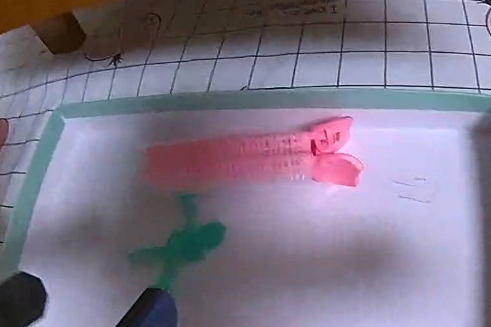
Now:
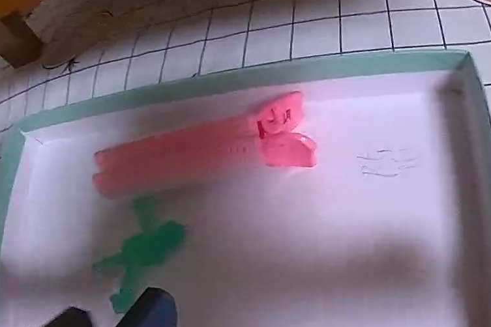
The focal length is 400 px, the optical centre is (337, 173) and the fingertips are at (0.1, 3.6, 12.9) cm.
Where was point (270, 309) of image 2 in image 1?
[301, 311]
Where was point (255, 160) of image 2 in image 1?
[304, 175]
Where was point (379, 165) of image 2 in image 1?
[415, 191]
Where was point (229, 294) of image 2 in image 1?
[263, 295]
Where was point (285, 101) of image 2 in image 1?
[336, 125]
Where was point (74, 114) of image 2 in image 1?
[119, 109]
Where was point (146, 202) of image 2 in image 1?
[191, 201]
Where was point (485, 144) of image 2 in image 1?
out of view
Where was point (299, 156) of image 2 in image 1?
[345, 175]
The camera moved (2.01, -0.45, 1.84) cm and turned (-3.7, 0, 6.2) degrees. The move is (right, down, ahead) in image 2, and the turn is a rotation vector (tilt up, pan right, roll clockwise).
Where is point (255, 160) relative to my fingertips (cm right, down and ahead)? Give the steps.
Match in image 1: (304, 175)
Lens distortion: small
Corrected for the turn = (304, 175) rotated by (3.7, 0, -6.2) degrees = (303, 153)
Disparity in x = 303 - 255 = 48 px
Pixels from centre = 303 - 337 = -34 px
Depth = (focal length × move right - pixels from centre × move ahead) / disparity = (400 × 2.01 - (-34) × 1.84) / 48 = (804 - (-62.56)) / 48 = 866.56 / 48 = 18.1 cm
Right of the camera = (x - centre x) × depth / focal length = (255 - 337) × 18.1 / 400 = -3.7 cm
Down from the camera = (y - centre y) × depth / focal length = (160 - 173) × 18.1 / 400 = -0.6 cm
Offset = (right, down, depth) - fingertips = (-3.7, -0.6, 18.1) - (0.1, 3.6, 12.9) = (-3.8, -4.2, 5.2) cm
Would the fingertips close on that exact spot? no
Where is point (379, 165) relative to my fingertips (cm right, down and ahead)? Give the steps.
Match in image 1: (415, 191)
Lens distortion: small
Corrected for the turn = (415, 191) rotated by (3.7, 0, -6.2) degrees = (415, 157)
Disparity in x = 415 - 379 = 36 px
Pixels from centre = 415 - 337 = 78 px
Depth = (focal length × move right - pixels from centre × move ahead) / disparity = (400 × 2.01 - 78 × 1.84) / 36 = (804 - 143.52) / 36 = 660.48 / 36 = 18.3 cm
Right of the camera = (x - centre x) × depth / focal length = (379 - 337) × 18.3 / 400 = 1.9 cm
Down from the camera = (y - centre y) × depth / focal length = (165 - 173) × 18.3 / 400 = -0.4 cm
Offset = (right, down, depth) - fingertips = (1.9, -0.4, 18.3) - (0.1, 3.6, 12.9) = (1.8, -4.0, 5.4) cm
Would the fingertips close on that exact spot? no
